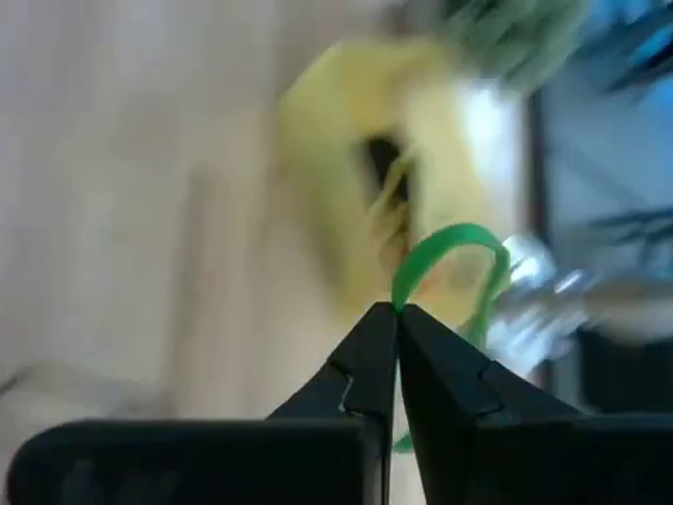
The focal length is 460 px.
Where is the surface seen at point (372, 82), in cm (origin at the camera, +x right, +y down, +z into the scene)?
(2.7, -12.6, 33.6)

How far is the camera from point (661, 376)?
223.5cm

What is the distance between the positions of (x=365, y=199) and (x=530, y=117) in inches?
15.30

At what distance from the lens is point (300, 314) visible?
293 mm

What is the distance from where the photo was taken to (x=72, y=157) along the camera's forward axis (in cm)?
21.9

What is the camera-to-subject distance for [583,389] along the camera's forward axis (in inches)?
98.27

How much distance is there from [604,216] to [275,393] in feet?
10.715

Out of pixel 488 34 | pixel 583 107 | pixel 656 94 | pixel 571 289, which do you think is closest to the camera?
pixel 488 34

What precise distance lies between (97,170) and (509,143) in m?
0.422

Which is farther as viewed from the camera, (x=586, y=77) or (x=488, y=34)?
(x=586, y=77)

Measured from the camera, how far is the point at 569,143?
2653 mm

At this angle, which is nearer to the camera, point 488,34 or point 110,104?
point 110,104

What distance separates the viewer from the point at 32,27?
8.42 inches

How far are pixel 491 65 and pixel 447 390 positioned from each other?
331 millimetres

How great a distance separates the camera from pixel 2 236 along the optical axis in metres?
0.199

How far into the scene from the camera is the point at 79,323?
0.214 meters

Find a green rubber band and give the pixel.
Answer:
(447, 267)

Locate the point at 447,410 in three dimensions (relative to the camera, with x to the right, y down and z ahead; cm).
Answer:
(1.8, 2.5, 7.1)
